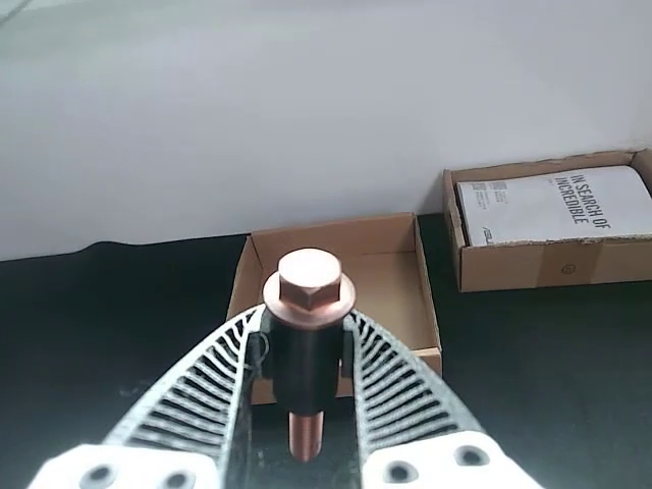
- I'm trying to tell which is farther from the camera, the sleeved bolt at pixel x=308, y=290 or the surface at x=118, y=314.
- the surface at x=118, y=314
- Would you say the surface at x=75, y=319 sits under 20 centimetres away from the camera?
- no
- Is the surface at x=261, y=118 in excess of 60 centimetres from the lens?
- no
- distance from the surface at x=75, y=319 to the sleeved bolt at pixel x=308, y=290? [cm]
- ~41.5 centimetres
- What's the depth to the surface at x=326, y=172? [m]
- ~0.450 metres
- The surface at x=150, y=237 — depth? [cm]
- ~52.4 centimetres
